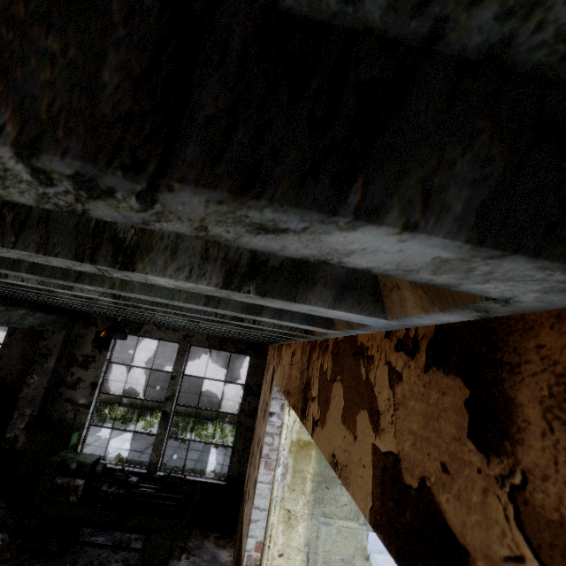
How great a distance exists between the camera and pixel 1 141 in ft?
0.87

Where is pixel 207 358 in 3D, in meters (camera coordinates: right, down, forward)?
(-4.58, 4.58, 17.12)

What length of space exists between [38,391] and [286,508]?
21.6 feet

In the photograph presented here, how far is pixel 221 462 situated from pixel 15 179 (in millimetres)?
13046

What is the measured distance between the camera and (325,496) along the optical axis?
423 cm

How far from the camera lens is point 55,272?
123 centimetres

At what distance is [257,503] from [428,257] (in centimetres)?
512

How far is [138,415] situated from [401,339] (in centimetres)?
1734

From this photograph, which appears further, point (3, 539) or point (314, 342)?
point (3, 539)

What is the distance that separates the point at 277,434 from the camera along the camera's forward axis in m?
4.45

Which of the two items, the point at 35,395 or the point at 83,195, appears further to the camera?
the point at 35,395

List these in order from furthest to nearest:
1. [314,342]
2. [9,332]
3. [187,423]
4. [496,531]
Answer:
1. [187,423]
2. [9,332]
3. [314,342]
4. [496,531]

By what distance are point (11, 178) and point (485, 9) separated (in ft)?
1.67

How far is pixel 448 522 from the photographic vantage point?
0.58m

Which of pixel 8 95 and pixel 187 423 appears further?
pixel 187 423

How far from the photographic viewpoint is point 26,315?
19.3 feet

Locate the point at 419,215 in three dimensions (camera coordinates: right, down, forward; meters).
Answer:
(0.14, -0.07, 0.29)

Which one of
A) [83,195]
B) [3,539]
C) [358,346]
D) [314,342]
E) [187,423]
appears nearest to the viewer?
[83,195]

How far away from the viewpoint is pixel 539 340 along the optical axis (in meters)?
0.47

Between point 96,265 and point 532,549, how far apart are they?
1038 millimetres

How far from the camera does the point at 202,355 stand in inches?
674

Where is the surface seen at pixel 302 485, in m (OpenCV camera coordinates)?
(0.29, 3.05, 4.26)

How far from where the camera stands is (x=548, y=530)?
0.40m
